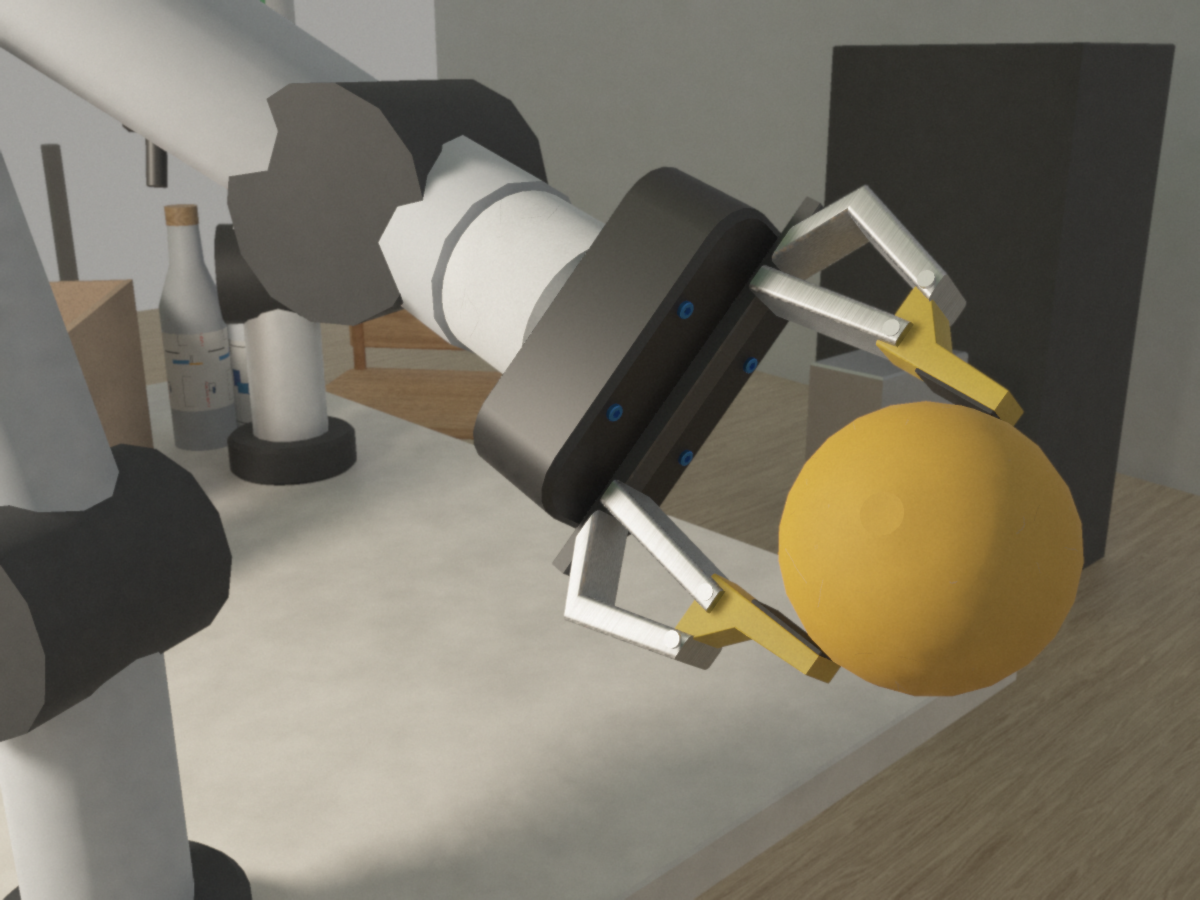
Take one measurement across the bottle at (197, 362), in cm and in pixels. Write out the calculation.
True size ≈ 23.2 cm
Endpoints: (179, 204), (207, 449)
Size in the image = √((207 − 179)² + (449 − 204)²) = 247 px
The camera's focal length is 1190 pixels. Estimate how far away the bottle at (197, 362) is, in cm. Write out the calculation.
Depth = focal length × true size / size in the image = 1190 × 23.2 / 247 = 111.8 cm
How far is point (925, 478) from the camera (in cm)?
25.9
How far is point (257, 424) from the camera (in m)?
1.074
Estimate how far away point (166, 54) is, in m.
0.387
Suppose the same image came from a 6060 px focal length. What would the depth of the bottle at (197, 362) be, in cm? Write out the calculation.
Depth = focal length × true size / size in the image = 6060 × 23.2 / 247 = 569.2 cm
